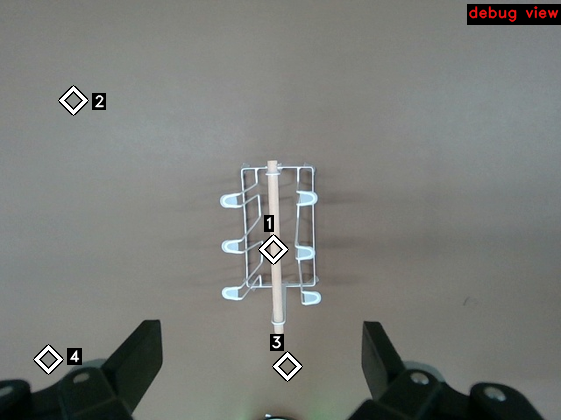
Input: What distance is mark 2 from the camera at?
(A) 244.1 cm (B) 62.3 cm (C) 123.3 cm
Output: B
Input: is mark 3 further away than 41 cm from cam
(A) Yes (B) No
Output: A
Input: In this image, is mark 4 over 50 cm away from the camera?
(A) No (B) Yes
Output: B
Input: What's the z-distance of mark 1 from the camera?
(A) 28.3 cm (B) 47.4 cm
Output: B
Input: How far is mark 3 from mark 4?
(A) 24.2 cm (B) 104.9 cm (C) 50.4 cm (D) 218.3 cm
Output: C
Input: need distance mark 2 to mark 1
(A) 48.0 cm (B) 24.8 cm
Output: A
